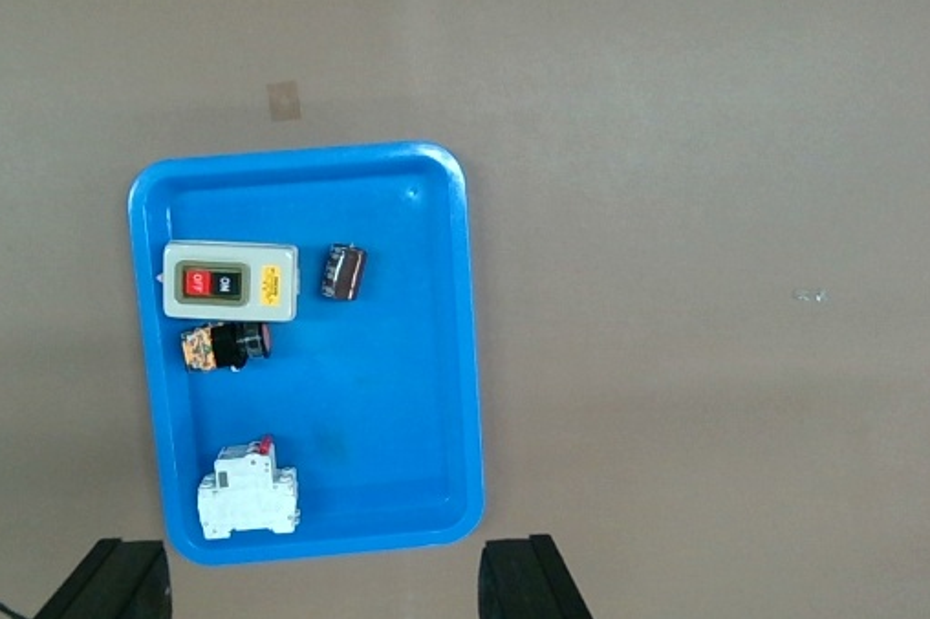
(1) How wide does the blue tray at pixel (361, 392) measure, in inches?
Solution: 10.3 inches
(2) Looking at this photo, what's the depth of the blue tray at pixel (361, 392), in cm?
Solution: 60.5 centimetres
